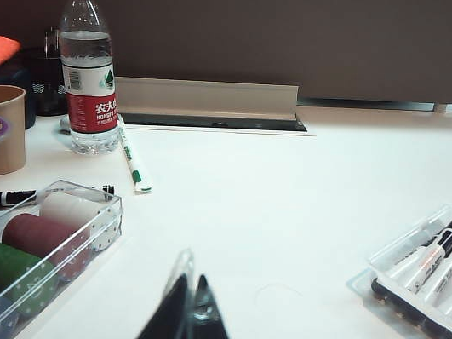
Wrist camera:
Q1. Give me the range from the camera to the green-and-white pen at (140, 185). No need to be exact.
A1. 18 inches

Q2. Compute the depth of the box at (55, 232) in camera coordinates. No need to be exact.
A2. 12 inches

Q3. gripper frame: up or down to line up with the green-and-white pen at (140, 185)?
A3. down

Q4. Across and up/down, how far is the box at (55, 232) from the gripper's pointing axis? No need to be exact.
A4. left by 5 inches and down by 6 inches

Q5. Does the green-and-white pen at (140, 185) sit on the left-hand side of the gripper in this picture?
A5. yes

